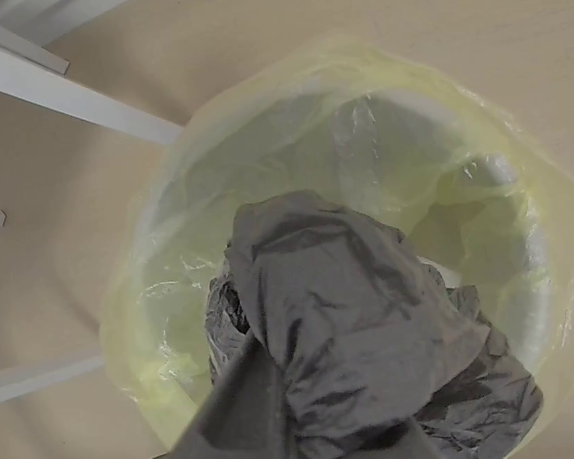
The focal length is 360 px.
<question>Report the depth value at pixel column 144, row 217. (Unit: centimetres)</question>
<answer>21.0 centimetres or so.</answer>
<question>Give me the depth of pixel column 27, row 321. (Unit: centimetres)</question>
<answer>It's about 59.8 centimetres away.</answer>
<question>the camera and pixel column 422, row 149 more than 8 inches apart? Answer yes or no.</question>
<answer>No</answer>
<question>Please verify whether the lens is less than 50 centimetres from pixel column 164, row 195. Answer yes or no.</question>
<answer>Yes</answer>
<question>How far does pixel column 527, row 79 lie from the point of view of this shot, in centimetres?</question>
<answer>34.6 centimetres or so.</answer>
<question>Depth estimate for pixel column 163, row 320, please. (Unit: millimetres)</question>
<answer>It's 216 millimetres away.</answer>
